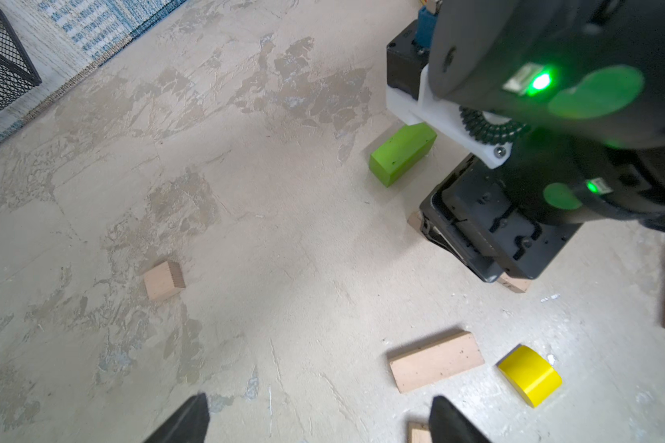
Versus the green block at pixel 409,144, is the small tan wooden cube at pixel 164,282 further right or further left in the image? Format: JSON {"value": "left"}
quick one: in the image, would the small tan wooden cube at pixel 164,282 go down or up to get to the green block at pixel 409,144? Format: JSON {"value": "up"}
